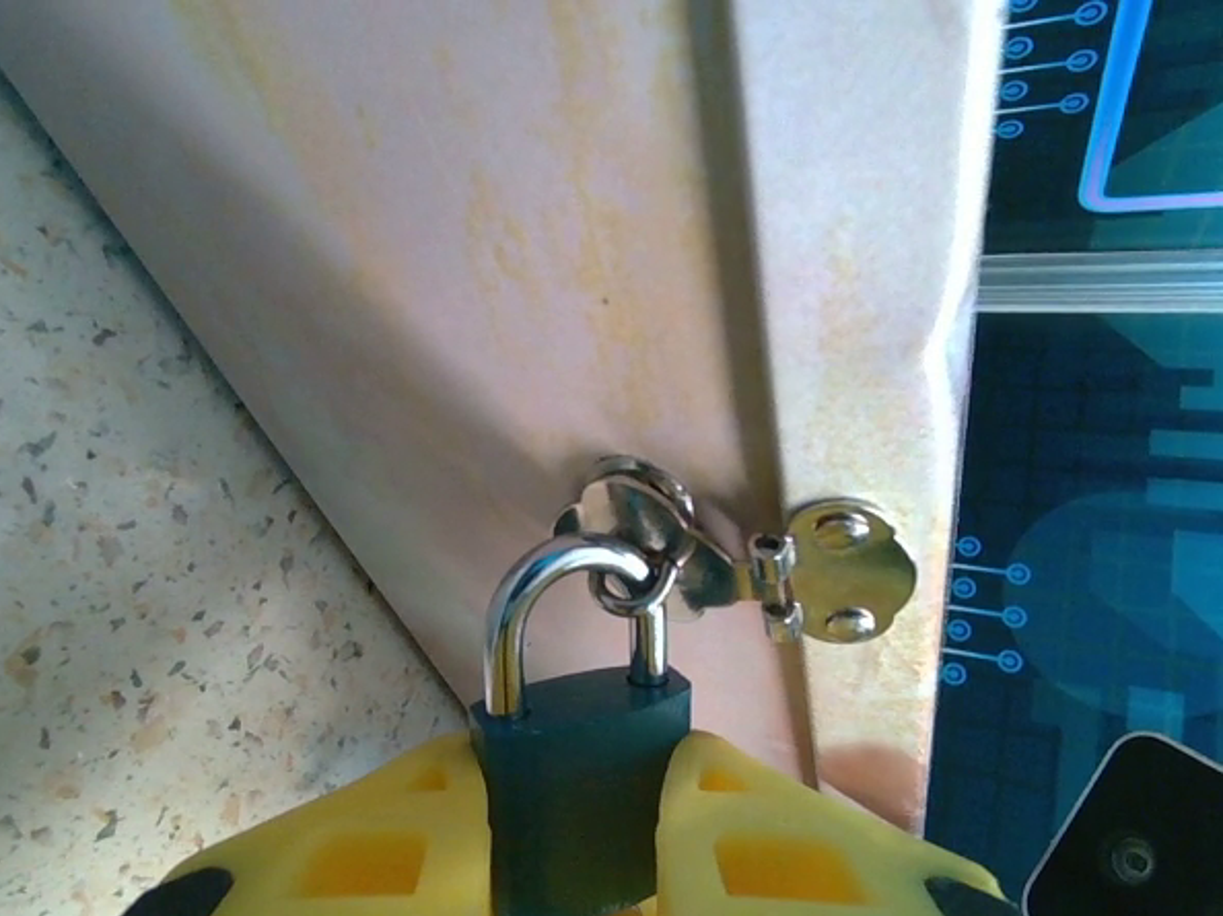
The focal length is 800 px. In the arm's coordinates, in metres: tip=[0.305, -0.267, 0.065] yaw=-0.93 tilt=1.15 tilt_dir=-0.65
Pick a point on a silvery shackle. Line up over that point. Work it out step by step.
Silvery shackle: pixel (523, 610)
Where the gripper would land: (242, 696)
Gap right in the picture ~ -0.005 m (measured in the arm's xy plane; from this camera angle, the point appears right of the landing spot)
Gap up in the picture ~ 0.023 m
Picture right, in the arm's axes = (cos(yaw), sin(yaw)) = (cos(-0.93), sin(-0.93)) = (0.598, -0.802)
Picture up, in the arm's axes = (-sin(yaw), cos(yaw)) = (0.802, 0.598)
Move = gap right * picture right + gap up * picture up = -0.005 * (0.598, -0.802) + 0.023 * (0.802, 0.598) = (0.015, 0.018) m
Target = tip + move = (0.305, -0.267) + (0.015, 0.018) = (0.320, -0.249) m
Distance to move = sqrt(0.015**2 + 0.018**2) = 0.023 m
Lined up already (within 0.02 m)? 0.023 >= 0.02, so no
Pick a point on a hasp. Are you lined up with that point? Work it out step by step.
Hasp: pixel (832, 569)
Where the gripper would land: (242, 696)
Gap right in the picture ~ 0.005 m
Gap up in the picture ~ 0.028 m
Picture right, in the arm's axes = (cos(yaw), sin(yaw)) = (cos(-0.93), sin(-0.93)) = (0.598, -0.802)
Picture up, in the arm's axes = (-sin(yaw), cos(yaw)) = (0.802, 0.598)
Move = gap right * picture right + gap up * picture up = 0.005 * (0.598, -0.802) + 0.028 * (0.802, 0.598) = (0.025, 0.013) m
Target = tip + move = (0.305, -0.267) + (0.025, 0.013) = (0.330, -0.254) m
Distance to move = sqrt(0.025**2 + 0.013**2) = 0.028 m
Lined up (within 0.02 m)? 0.028 >= 0.02, so no
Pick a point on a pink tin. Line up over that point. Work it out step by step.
Pink tin: pixel (523, 248)
Where the gripper would land: (242, 696)
Gap right in the picture ~ -0.011 m (measured in the arm's xy plane; from this camera angle, the point appears right of the landing spot)
Gap up in the picture ~ 0.059 m
Picture right, in the arm's axes = (cos(yaw), sin(yaw)) = (cos(-0.93), sin(-0.93)) = (0.598, -0.802)
Picture up, in the arm's axes = (-sin(yaw), cos(yaw)) = (0.802, 0.598)
Move = gap right * picture right + gap up * picture up = -0.011 * (0.598, -0.802) + 0.059 * (0.802, 0.598) = (0.041, 0.044) m
Target = tip + move = (0.305, -0.267) + (0.041, 0.044) = (0.346, -0.223) m
Distance to move = sqrt(0.041**2 + 0.044**2) = 0.060 m
Lined up already (within 0.02 m)? 0.060 >= 0.02, so no
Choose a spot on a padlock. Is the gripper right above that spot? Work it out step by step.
Padlock: pixel (579, 826)
Where the gripper would land: (242, 696)
Gap right in the picture ~ -0.007 m (measured in the arm's xy plane; from this camera angle, the point appears right of the landing spot)
Gap up in the picture ~ 0.000 m
Picture right, in the arm's axes = (cos(yaw), sin(yaw)) = (cos(-0.93), sin(-0.93)) = (0.598, -0.802)
Picture up, in the arm's axes = (-sin(yaw), cos(yaw)) = (0.802, 0.598)
Move = gap right * picture right + gap up * picture up = -0.007 * (0.598, -0.802) + 0.000 * (0.802, 0.598) = (-0.004, 0.006) m
Target = tip + move = (0.305, -0.267) + (-0.004, 0.006) = (0.301, -0.261) m
Distance to move = sqrt((-0.004)**2 + 0.006**2) = 0.007 m
Lined up (within 0.02 m)? 0.007 < 0.02, so yes
